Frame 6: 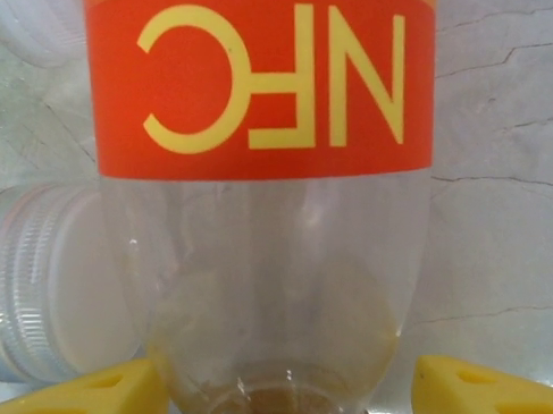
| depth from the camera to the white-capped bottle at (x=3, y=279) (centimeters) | 7.6 |
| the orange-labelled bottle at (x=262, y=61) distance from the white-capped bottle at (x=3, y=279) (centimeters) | 5.8 |
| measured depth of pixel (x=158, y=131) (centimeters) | 6.3 |
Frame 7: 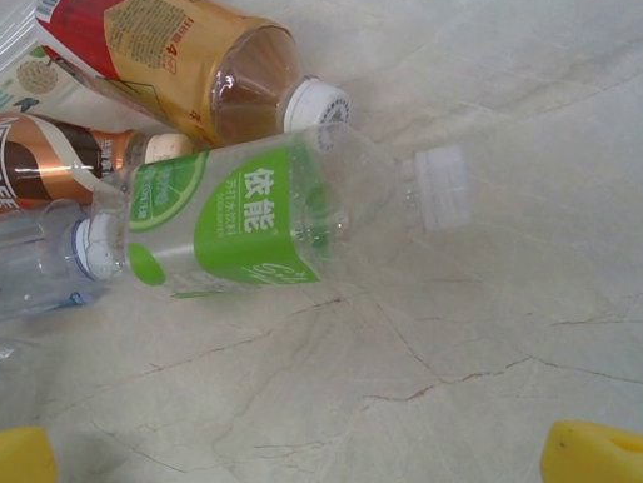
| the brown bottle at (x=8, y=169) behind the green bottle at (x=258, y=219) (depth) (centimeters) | 5.6 |
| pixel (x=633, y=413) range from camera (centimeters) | 18.2 |
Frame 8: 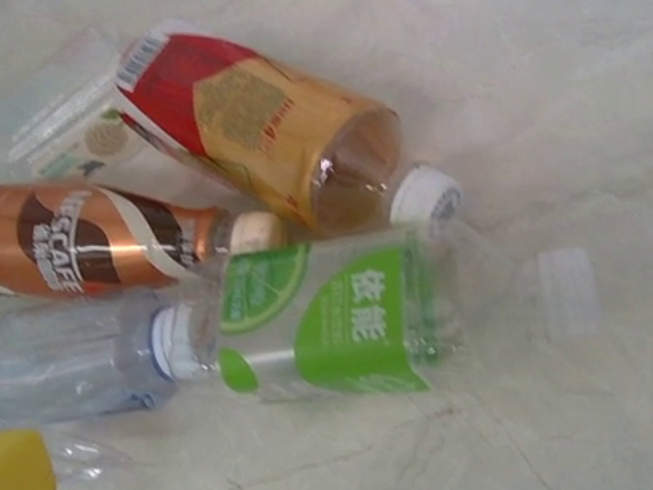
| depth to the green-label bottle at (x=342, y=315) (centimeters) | 22.3 |
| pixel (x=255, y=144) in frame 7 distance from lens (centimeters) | 20.2 |
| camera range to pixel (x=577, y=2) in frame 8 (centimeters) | 31.4 |
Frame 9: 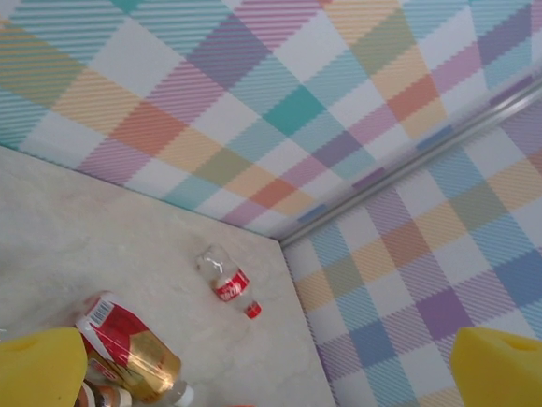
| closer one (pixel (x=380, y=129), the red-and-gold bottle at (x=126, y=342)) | red-and-gold bottle at (x=126, y=342) |
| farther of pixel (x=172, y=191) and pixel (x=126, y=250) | pixel (x=172, y=191) |
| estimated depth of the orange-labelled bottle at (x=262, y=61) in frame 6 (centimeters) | 5.8 |
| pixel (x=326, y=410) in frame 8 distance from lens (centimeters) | 27.2 |
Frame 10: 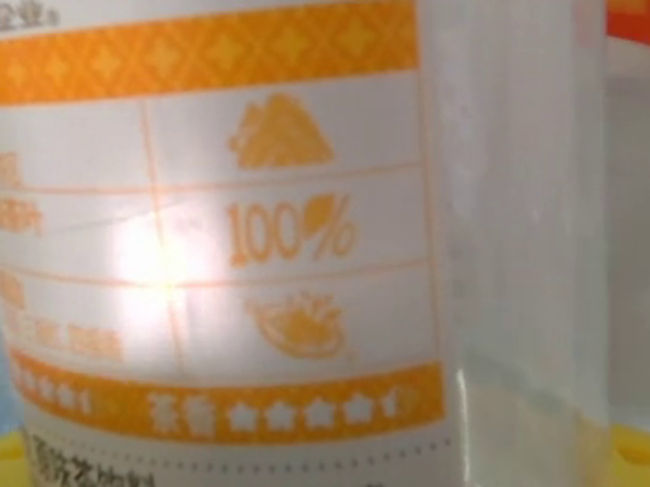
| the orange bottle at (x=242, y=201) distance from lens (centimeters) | 5.7 |
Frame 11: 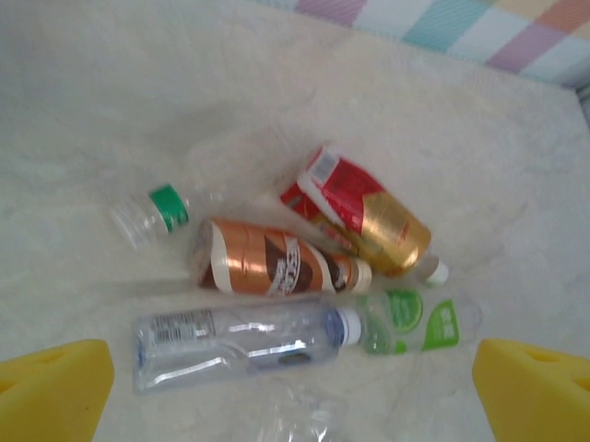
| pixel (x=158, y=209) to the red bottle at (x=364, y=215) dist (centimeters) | 17.2 |
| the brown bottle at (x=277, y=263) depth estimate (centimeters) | 28.1 |
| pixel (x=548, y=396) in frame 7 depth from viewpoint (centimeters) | 19.1 |
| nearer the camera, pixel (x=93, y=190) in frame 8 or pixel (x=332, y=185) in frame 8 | pixel (x=332, y=185) in frame 8 |
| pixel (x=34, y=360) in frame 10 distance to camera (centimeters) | 6.5 |
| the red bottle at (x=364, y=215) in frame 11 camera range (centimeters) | 32.1 |
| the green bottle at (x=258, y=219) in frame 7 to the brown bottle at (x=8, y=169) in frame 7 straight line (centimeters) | 15.1 |
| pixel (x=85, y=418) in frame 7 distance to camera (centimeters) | 23.8 |
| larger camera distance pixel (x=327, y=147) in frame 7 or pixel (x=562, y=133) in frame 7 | pixel (x=562, y=133) in frame 7 |
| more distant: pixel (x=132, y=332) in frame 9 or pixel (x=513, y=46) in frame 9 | pixel (x=513, y=46) in frame 9 |
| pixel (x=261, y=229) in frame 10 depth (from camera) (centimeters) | 5.7 |
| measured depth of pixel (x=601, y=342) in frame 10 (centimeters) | 15.4 |
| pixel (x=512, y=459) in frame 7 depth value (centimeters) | 18.6 |
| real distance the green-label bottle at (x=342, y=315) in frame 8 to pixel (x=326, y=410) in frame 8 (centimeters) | 6.7 |
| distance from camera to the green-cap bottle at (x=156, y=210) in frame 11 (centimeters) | 27.0 |
